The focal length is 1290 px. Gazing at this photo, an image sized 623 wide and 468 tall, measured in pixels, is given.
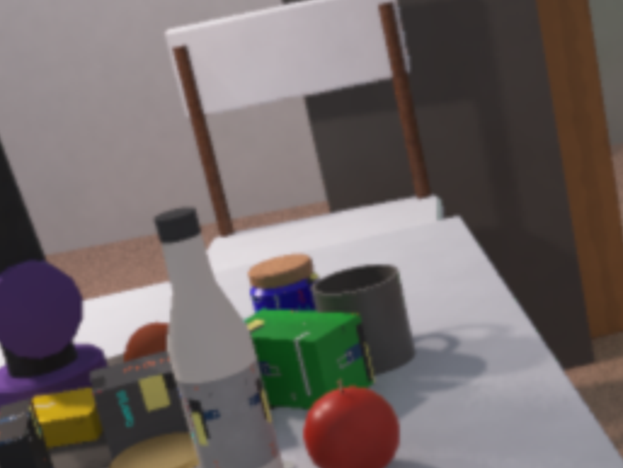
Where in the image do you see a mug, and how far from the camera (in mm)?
[372, 309], 1160 mm

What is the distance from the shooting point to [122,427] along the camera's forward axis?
1097 millimetres

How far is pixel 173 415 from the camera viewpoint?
1.10 metres

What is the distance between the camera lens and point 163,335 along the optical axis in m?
1.24

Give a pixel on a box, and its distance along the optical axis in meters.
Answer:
(25,464), 0.999 meters

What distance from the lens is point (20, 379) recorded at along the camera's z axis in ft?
4.21

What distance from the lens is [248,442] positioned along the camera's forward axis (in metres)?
0.92

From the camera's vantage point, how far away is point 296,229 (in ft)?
7.87

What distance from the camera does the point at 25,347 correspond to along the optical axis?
1.25 m
